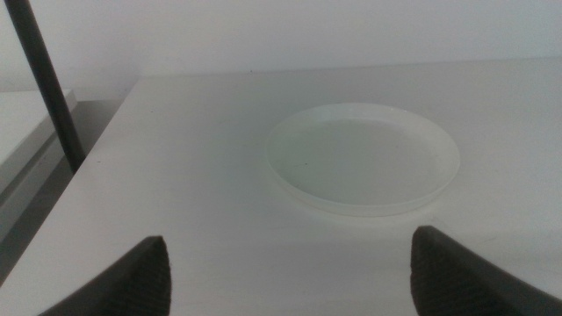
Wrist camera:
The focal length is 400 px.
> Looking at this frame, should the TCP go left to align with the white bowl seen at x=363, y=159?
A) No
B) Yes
A
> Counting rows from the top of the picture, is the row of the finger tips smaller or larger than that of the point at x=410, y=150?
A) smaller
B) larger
B
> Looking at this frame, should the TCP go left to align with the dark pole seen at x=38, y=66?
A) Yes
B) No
A
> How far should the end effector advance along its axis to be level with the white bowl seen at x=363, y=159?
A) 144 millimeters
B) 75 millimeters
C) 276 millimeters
C
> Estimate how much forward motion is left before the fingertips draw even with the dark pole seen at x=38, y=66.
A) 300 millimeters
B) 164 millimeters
A
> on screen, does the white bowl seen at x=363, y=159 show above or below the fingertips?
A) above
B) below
A
